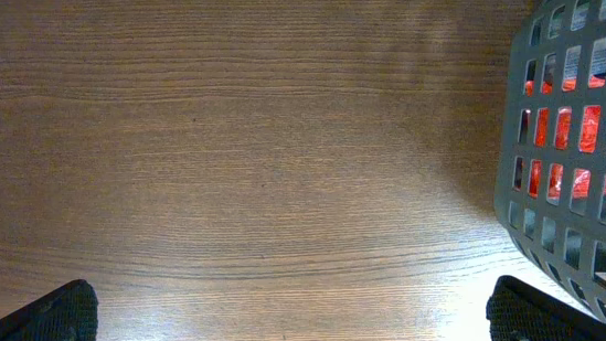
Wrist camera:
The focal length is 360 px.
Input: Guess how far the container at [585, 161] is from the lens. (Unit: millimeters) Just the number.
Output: 205
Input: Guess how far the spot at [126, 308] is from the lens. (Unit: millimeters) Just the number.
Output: 335
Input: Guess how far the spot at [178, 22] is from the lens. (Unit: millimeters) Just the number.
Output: 301
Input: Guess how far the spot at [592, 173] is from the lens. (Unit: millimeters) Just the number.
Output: 200
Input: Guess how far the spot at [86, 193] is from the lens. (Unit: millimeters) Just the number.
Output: 320
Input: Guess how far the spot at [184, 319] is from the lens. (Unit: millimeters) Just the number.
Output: 337
